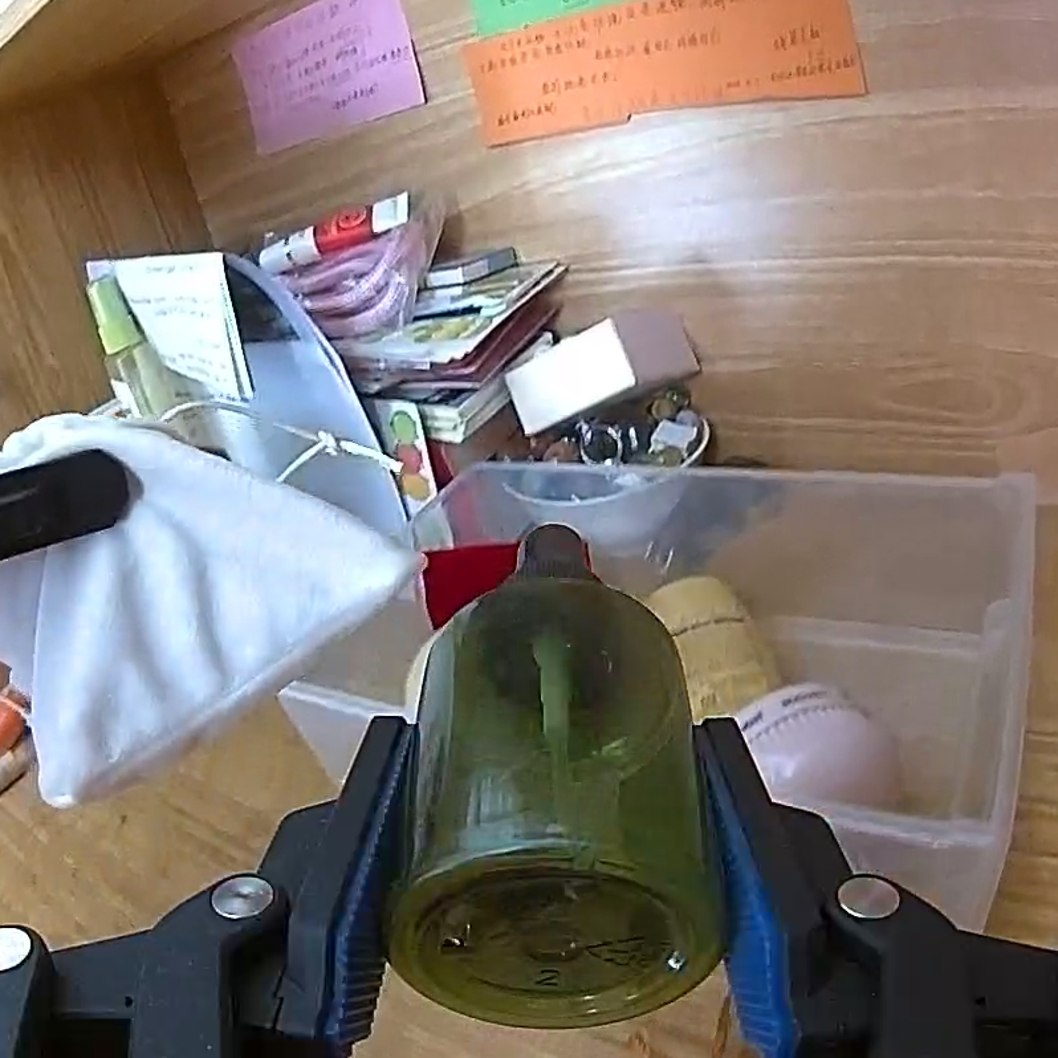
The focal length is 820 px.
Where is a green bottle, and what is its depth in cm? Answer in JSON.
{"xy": [556, 878], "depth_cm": 8.6}
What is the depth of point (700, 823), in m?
0.10
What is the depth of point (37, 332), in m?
0.45
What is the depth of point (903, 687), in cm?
30.1
